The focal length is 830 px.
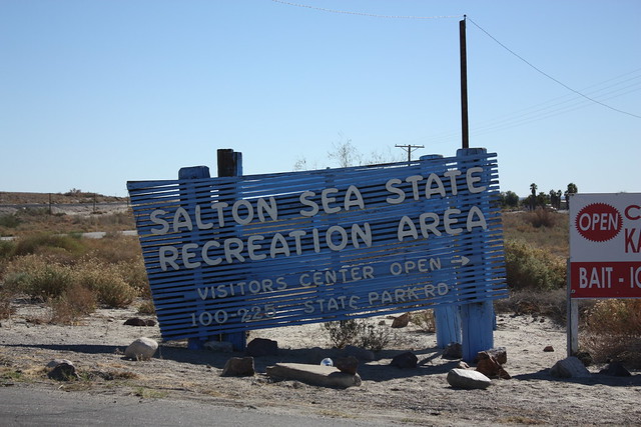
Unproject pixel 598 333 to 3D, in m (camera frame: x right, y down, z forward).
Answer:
(4.17, 1.80, 12.41)

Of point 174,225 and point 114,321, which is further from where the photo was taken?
point 114,321

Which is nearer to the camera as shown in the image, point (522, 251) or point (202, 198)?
point (202, 198)

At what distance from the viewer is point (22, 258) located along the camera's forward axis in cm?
2252

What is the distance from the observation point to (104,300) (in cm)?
1711

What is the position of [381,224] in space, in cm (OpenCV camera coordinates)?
(85, 16, 1165)

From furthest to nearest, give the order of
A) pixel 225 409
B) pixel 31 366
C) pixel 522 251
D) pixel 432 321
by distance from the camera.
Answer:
pixel 522 251, pixel 432 321, pixel 31 366, pixel 225 409

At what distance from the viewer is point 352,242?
38.2 ft

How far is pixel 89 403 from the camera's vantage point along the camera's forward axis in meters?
7.29

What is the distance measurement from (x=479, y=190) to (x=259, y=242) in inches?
125

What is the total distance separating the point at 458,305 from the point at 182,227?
4062mm

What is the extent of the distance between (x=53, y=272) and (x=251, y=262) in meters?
6.97

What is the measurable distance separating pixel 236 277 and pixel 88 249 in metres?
18.5

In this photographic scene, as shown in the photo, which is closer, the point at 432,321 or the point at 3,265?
the point at 432,321

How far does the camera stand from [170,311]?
11.7 metres

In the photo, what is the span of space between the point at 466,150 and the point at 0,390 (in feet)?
22.7

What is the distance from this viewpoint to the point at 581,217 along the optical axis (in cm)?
1105

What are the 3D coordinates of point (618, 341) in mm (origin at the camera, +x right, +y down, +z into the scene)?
(4113, 1770, 11406)

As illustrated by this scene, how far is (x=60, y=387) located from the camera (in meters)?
8.01

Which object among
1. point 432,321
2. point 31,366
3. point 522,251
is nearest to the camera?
point 31,366

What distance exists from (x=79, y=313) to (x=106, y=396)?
24.7ft

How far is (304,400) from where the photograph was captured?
819cm

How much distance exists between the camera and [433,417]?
24.9 ft
